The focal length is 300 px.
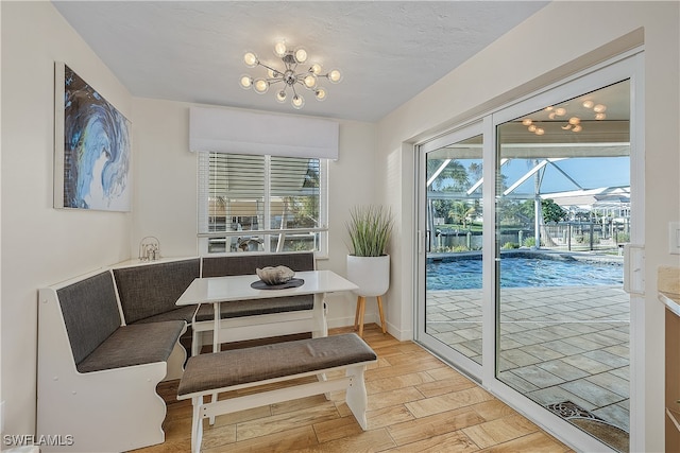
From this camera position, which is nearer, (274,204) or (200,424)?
(200,424)

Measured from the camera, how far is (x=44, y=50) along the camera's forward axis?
1582 millimetres

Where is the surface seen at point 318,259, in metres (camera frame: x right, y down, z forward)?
(-0.25, 0.38, 3.48)

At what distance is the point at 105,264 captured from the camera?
7.75 ft

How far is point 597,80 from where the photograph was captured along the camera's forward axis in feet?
5.16

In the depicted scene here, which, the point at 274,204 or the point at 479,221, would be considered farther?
the point at 274,204

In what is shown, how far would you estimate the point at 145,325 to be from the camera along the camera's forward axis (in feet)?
7.29

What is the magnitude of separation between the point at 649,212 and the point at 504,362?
137 centimetres

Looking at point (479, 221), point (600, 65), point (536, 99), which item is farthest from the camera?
point (479, 221)

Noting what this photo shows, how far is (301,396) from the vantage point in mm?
1774

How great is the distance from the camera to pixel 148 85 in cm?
262

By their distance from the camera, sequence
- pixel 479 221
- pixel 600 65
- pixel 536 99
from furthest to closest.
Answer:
pixel 479 221
pixel 536 99
pixel 600 65

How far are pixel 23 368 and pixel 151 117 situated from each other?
7.43ft

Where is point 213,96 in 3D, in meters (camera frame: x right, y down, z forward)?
(-1.20, -1.23, 2.84)

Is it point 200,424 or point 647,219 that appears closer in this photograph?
point 647,219

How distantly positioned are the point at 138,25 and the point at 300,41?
97 centimetres

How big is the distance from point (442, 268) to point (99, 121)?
3.03 meters

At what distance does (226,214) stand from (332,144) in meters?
1.39

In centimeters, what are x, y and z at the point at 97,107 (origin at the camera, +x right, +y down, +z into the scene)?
(-168, -82, 209)

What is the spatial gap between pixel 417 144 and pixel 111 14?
8.47 feet

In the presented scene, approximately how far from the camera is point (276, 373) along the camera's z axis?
159 cm

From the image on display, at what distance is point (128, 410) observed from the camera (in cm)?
166

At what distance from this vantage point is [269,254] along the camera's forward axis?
315cm
